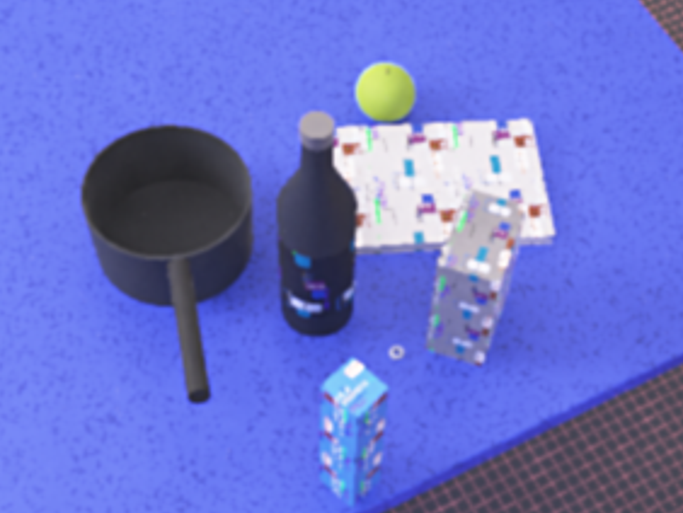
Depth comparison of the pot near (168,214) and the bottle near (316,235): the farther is the pot.
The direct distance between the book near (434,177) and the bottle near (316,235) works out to 0.29 m.
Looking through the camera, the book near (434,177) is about 1.43 m away.
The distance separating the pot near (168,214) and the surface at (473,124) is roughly 0.36 m.
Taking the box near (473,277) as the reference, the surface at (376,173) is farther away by 0.25 m.
